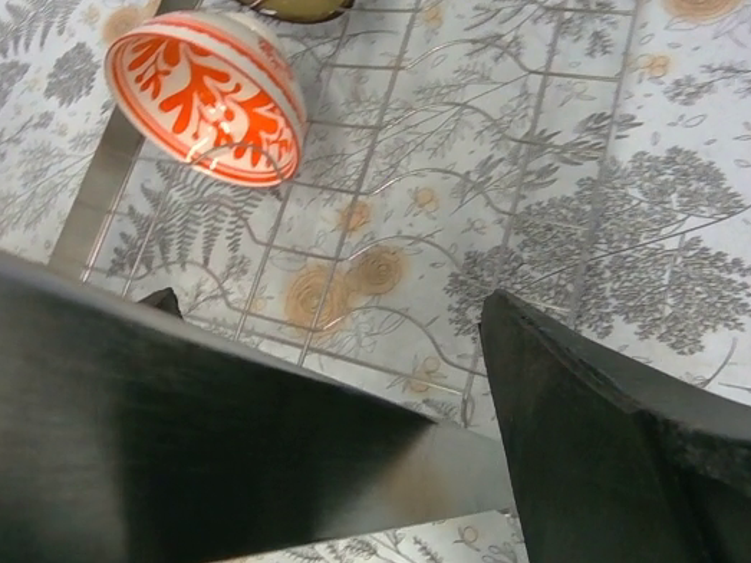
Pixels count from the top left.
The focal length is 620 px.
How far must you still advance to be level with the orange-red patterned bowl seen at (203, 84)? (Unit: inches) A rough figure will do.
The orange-red patterned bowl seen at (203, 84) is 8in ahead.
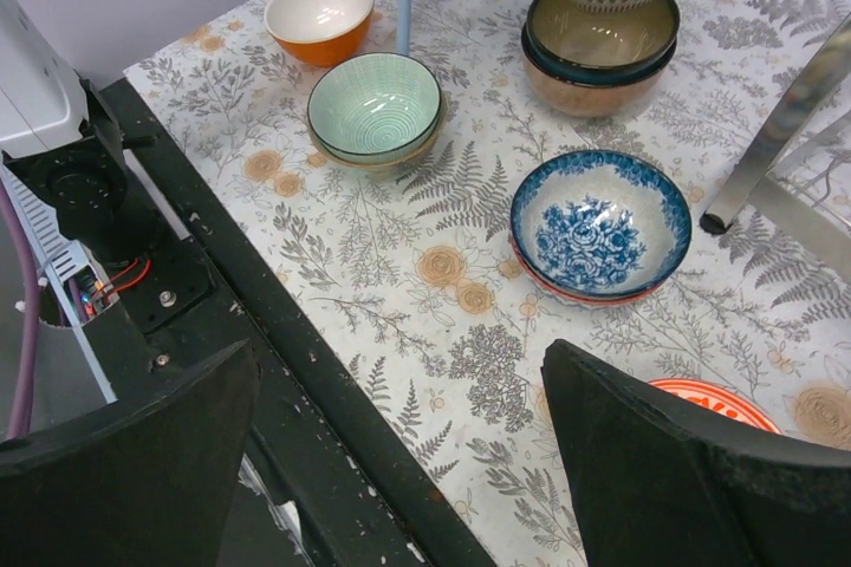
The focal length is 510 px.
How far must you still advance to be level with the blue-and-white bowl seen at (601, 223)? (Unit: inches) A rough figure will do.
The blue-and-white bowl seen at (601, 223) is 8in ahead.
